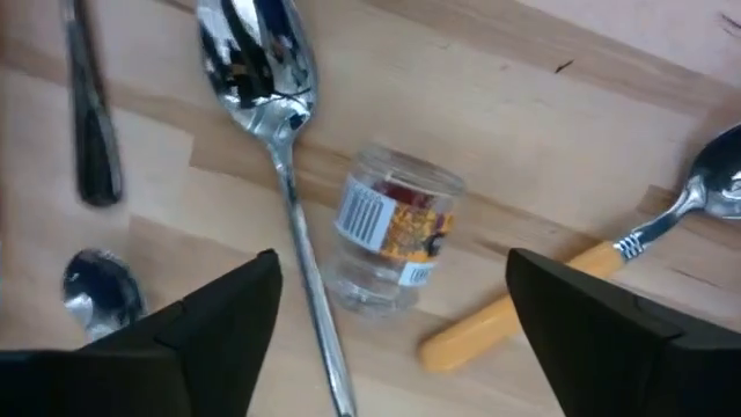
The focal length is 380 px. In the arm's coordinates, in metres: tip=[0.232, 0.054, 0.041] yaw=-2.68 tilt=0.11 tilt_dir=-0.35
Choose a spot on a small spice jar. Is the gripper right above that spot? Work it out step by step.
Small spice jar: pixel (388, 236)
Spot straight below the gripper: (404, 252)
Gap right in the picture ≈ -0.005 m
Gap up in the picture ≈ 0.005 m
Picture right, in the arm's axes = (cos(yaw), sin(yaw)) = (cos(-2.68), sin(-2.68)) = (-0.895, -0.445)
Picture up, in the arm's axes = (-sin(yaw), cos(yaw)) = (0.445, -0.895)
Move = gap right × picture right + gap up × picture up = -0.005 × (-0.895, -0.445) + 0.005 × (0.445, -0.895) = (0.007, -0.002) m
New position = tip + move = (0.232, 0.054) + (0.007, -0.002) = (0.239, 0.052) m
Distance to move = √(0.007² + (-0.002)²) = 0.007 m
Lined up (within 0.02 m)? 0.007 < 0.02, so yes
